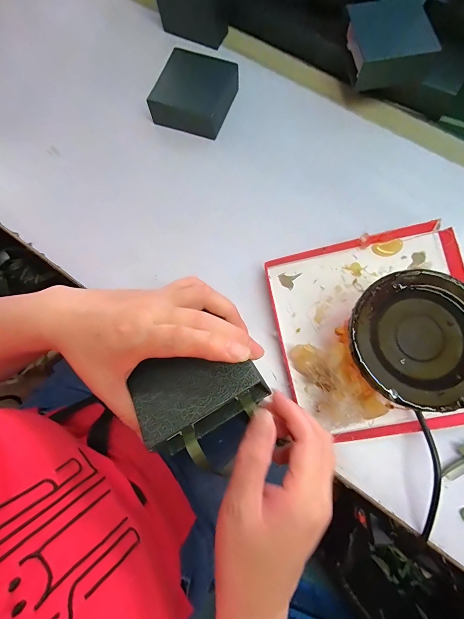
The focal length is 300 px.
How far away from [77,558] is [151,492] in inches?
5.97

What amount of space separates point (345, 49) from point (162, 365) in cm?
46.5

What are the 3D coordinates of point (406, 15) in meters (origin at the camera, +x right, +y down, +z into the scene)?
(0.206, -0.348, 0.355)

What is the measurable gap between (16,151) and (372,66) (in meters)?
0.607

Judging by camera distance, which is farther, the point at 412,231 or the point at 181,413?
the point at 412,231

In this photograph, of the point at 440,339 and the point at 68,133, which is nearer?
the point at 440,339

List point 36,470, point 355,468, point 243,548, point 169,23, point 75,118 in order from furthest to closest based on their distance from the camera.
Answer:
1. point 75,118
2. point 169,23
3. point 355,468
4. point 36,470
5. point 243,548

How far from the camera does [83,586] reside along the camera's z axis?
0.183 metres

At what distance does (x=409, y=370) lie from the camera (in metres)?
0.250

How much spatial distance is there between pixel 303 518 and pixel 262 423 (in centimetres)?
5.9

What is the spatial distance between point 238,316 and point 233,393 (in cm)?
6.3

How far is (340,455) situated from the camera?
305 millimetres

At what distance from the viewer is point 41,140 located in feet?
1.857

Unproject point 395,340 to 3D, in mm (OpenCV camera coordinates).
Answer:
(140, 27, 257)

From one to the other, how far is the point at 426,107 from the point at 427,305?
311 mm

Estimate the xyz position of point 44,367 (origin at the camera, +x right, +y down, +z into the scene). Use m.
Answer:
(-0.378, 0.118, 0.606)

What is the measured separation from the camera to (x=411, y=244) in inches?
13.17

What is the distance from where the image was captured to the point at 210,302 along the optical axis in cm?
23.2

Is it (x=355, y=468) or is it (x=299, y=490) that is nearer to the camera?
(x=299, y=490)

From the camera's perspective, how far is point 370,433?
297 millimetres

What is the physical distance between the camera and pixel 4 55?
1.529ft

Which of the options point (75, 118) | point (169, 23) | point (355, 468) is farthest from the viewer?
point (75, 118)

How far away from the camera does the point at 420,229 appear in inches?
12.92
